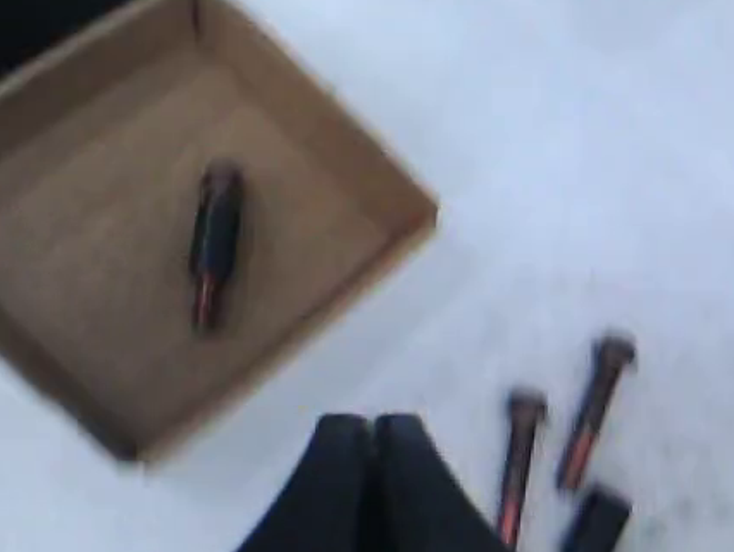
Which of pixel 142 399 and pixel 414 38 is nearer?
pixel 142 399

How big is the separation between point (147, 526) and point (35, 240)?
118 millimetres

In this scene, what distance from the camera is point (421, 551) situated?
8.1cm

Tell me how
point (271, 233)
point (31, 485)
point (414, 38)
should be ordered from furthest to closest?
point (414, 38)
point (271, 233)
point (31, 485)

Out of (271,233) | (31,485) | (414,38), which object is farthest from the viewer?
(414,38)

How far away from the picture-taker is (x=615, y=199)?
0.415 metres

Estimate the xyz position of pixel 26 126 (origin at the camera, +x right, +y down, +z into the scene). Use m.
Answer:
(-0.136, -0.060, 0.337)

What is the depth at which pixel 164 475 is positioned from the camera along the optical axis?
0.322 m

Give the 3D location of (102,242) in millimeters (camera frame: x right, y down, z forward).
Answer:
(-106, -14, 341)

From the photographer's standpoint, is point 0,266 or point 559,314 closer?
point 0,266

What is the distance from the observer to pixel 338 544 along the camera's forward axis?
8.2 centimetres

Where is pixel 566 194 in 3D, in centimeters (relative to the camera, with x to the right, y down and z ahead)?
(9.6, -3.9, 40.9)

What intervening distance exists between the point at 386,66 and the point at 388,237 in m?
0.090

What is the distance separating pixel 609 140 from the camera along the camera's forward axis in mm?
426

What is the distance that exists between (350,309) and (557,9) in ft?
0.682

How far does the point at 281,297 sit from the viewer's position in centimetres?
35.3

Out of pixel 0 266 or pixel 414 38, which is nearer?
pixel 0 266

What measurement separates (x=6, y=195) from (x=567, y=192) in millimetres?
251

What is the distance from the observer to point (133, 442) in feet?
1.049

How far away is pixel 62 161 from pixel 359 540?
29.6 cm

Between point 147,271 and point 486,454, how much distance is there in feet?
0.517

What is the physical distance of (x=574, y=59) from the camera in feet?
1.439

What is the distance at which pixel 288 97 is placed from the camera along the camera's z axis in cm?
37.1
